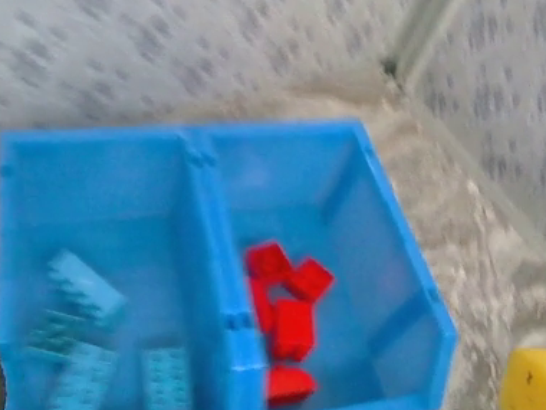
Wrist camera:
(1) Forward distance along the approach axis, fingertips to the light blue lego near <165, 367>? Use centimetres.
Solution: I'd say 25.1cm.
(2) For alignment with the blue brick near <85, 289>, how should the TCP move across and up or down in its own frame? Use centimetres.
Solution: The in-plane displacement from the gripper axis to the blue brick near <85, 289> amounts to 12.4cm to the left and 20.5cm down.
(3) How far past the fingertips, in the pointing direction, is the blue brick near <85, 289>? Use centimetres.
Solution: Estimated 28.7cm.
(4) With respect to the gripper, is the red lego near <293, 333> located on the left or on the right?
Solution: Right, that's it.
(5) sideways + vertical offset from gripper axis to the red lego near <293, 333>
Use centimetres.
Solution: The in-plane displacement from the gripper axis to the red lego near <293, 333> amounts to 4.0cm to the right and 24.2cm down.
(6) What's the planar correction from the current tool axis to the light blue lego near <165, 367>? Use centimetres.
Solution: Move the gripper 5.9cm to the left and 24.9cm down.
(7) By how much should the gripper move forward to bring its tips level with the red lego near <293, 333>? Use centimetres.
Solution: Roughly 28.2cm.
